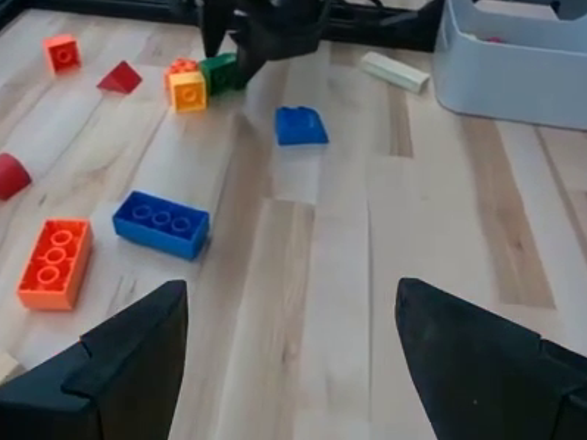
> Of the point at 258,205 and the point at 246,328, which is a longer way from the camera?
point at 258,205
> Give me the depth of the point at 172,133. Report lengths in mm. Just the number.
447
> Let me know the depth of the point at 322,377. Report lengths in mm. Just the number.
296
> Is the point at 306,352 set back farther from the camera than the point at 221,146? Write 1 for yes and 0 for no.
0
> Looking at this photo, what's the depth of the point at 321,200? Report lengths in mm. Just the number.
404
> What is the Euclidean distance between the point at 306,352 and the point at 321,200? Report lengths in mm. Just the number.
141
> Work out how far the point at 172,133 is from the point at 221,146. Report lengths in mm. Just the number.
51
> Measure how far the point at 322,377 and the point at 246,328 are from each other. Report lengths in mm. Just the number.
57
